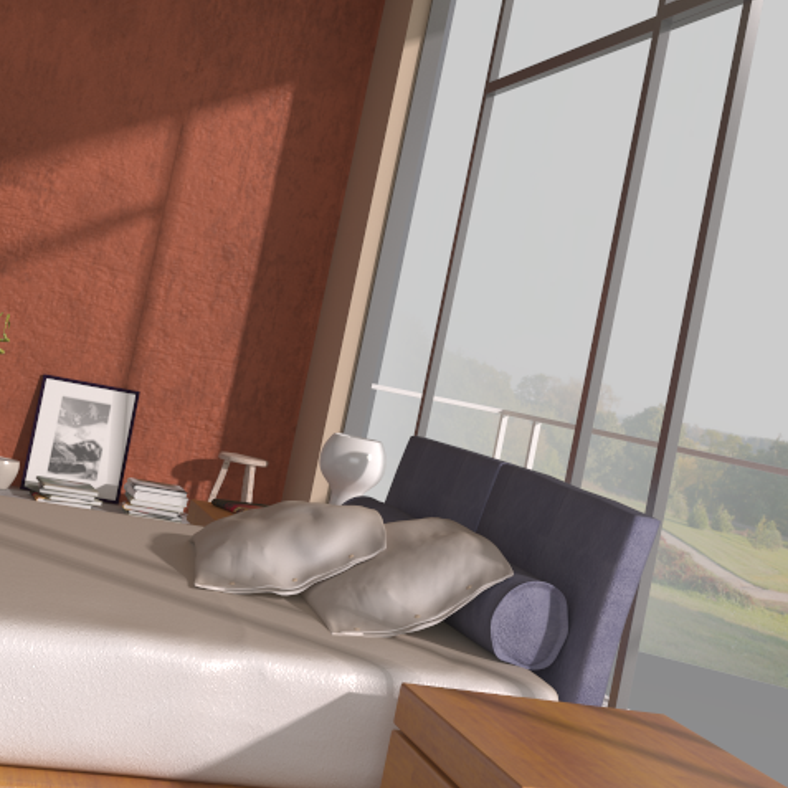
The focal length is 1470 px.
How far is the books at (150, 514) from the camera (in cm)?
686.0
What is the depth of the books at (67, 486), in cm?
674.6
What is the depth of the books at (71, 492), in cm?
674.1
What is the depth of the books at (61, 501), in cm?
673.8
